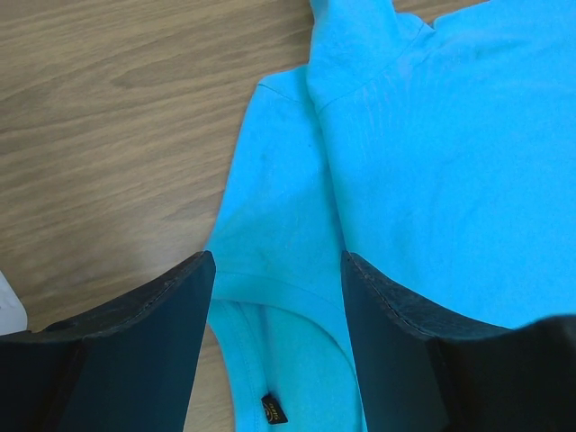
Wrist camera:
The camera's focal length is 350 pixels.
In this picture, the turquoise cloth at column 417, row 150 is left of the gripper or right?
Right.
How distant is the small dark neck label from the gripper fingertips?
0.123 meters.
Measured only along the gripper's pointing direction, how far away from the fingertips is the turquoise cloth at column 417, row 150?
0.102 meters.
